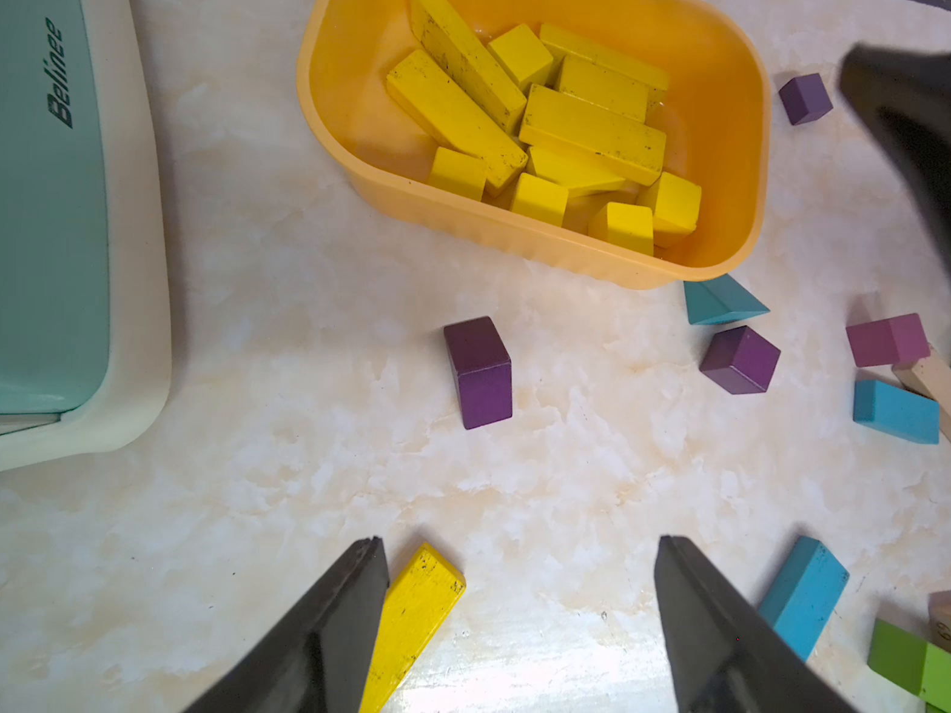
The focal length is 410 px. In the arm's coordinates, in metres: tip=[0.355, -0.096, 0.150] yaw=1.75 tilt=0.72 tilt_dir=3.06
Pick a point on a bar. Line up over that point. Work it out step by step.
Bar: pixel (416, 616)
Where the gripper would land: (463, 487)
Offset right in the image ≈ -0.023 m
Offset up in the image ≈ -0.054 m
Image right, in the arm's axes = (cos(yaw), sin(yaw)) = (cos(1.75), sin(1.75)) = (-0.178, 0.984)
Image up, in the arm's axes = (-sin(yaw), cos(yaw)) = (-0.984, -0.178)
Move = offset right * image right + offset up * image up = -0.023 * (-0.178, 0.984) + (-0.054) * (-0.984, -0.178) = (0.057, -0.013) m
New position = tip + move = (0.355, -0.096) + (0.057, -0.013) = (0.412, -0.109) m
Length of the move = sqrt(0.057^2 + (-0.013)^2) = 0.058 m
Lined up before moving (within 0.02 m)? 0.058 >= 0.02, so no
